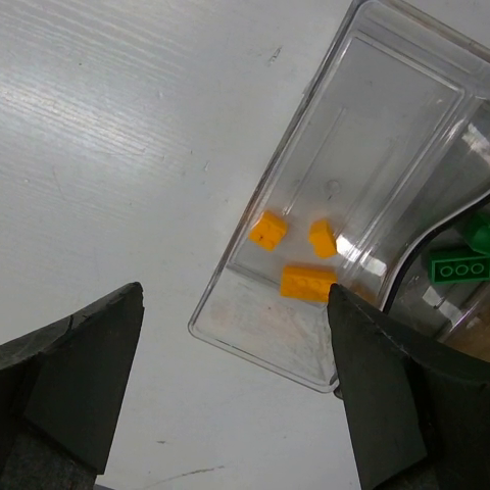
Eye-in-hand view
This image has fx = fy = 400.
### If the arm swaps the places of the orange lego at (302, 283) and the green lego at (462, 264), which way does the orange lego at (302, 283) travel in the image, left or right?
right

### Would pushing the orange lego at (302, 283) toward the green lego at (462, 264) send it rightward in this image?
yes

